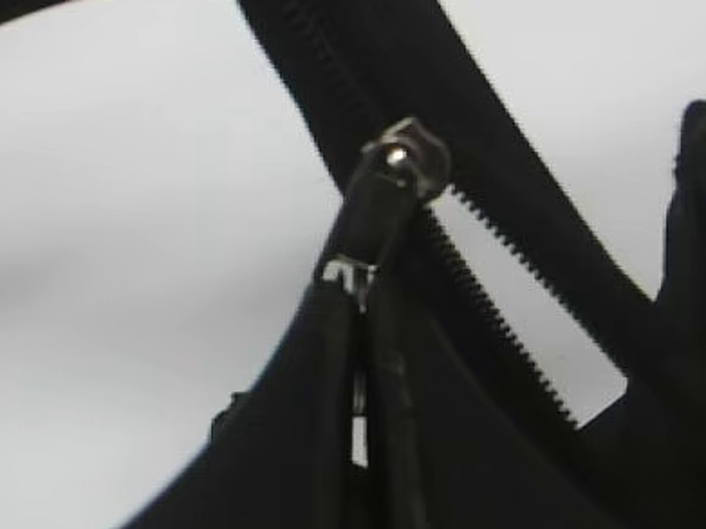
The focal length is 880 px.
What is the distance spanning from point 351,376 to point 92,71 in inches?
16.64

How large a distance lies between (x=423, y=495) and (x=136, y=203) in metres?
0.365

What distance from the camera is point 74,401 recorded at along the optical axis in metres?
0.374

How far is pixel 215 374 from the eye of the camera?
0.360 m

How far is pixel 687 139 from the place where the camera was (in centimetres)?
15.9

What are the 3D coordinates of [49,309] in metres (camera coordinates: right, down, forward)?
(-0.134, 0.019, 0.401)

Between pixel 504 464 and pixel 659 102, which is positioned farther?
pixel 659 102

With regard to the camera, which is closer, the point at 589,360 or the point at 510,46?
the point at 589,360

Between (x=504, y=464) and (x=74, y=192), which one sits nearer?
(x=504, y=464)

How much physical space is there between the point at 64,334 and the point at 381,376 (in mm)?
321

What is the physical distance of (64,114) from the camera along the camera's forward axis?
1.531 ft

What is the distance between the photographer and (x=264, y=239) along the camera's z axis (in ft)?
1.268

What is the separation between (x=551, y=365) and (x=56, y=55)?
0.333 metres

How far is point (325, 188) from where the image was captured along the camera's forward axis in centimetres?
39.1

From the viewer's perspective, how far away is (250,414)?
0.288 feet

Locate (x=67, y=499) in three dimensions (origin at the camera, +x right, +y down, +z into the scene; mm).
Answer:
(-108, 88, 353)

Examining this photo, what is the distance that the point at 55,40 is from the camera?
0.503 metres

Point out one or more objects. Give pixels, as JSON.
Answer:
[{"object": "zipper", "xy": [396, 170]}]
